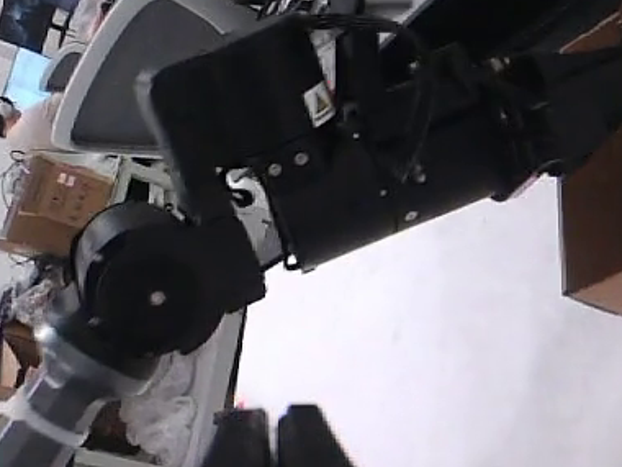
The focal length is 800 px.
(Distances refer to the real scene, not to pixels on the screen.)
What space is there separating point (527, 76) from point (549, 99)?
19 millimetres

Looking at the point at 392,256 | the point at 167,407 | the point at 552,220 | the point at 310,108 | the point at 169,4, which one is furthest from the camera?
the point at 167,407

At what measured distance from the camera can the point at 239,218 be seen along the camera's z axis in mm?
343

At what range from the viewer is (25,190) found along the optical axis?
2378mm

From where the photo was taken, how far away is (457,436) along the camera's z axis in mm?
527

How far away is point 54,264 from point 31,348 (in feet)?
0.903

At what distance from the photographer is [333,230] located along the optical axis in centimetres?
34.1

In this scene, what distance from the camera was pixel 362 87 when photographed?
331 mm

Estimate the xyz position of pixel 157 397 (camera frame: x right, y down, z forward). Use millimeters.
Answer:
(-501, 536, 2604)

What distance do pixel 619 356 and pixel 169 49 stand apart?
3.242 ft

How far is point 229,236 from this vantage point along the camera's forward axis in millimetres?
345

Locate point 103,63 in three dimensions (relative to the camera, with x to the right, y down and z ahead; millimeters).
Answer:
(-324, -267, 1240)

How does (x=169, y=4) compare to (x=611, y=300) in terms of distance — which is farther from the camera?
(x=169, y=4)

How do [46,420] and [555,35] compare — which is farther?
[555,35]

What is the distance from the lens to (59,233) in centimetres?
243.7

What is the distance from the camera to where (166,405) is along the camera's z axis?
258.7cm

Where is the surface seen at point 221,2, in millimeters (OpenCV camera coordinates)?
(-138, -357, 1236)

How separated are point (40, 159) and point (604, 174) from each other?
7.243 ft

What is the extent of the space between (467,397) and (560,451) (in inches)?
3.69

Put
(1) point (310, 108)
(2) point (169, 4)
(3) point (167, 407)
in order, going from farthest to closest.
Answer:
(3) point (167, 407)
(2) point (169, 4)
(1) point (310, 108)

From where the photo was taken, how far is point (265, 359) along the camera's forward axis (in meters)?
0.851

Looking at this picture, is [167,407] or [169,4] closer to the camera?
[169,4]

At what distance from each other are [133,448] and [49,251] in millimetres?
692
